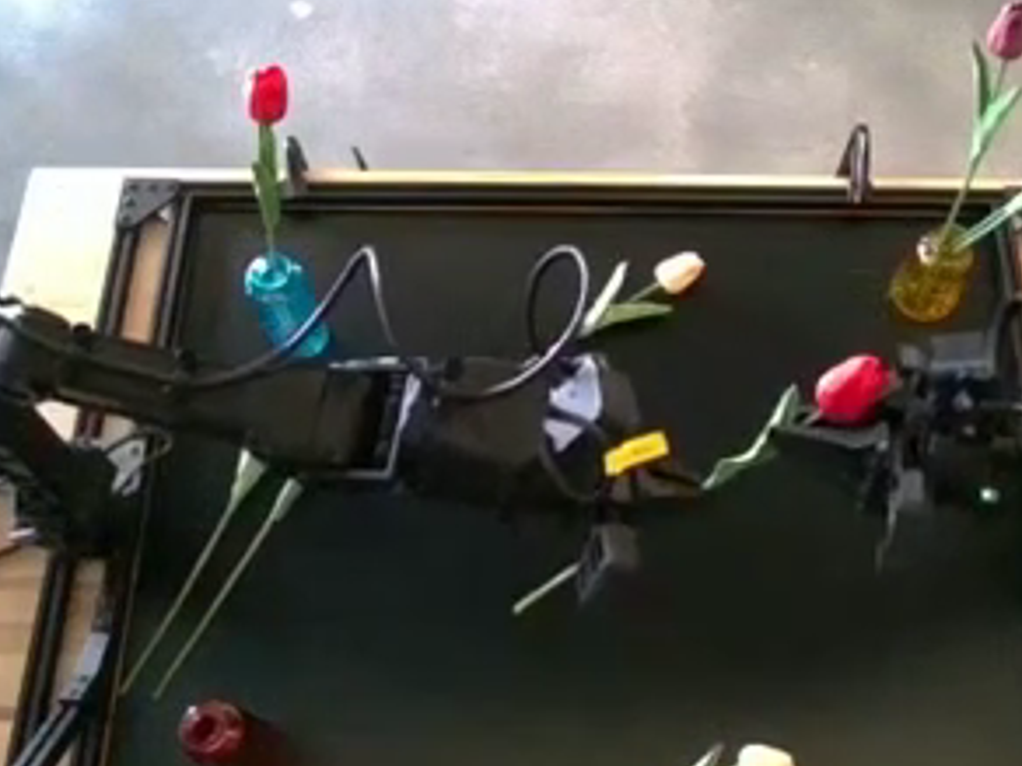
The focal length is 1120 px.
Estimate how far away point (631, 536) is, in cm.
66.0
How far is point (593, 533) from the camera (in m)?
0.67
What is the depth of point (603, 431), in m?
0.66
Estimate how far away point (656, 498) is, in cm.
73.2
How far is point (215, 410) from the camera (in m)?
0.66
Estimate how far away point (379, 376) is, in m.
0.69
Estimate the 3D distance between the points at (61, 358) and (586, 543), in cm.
32.6
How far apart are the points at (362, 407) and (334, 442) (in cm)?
2.8
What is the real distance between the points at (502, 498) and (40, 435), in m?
0.37
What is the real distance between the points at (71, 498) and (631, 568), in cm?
50.1
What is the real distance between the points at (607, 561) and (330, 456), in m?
0.17
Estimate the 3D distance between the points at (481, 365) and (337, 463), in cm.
11.0
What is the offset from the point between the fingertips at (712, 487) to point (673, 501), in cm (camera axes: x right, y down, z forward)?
-2.7, 0.8, -1.2
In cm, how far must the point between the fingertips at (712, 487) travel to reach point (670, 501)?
3.4
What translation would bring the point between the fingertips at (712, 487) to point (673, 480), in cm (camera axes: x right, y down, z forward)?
-2.8, -0.7, -2.2
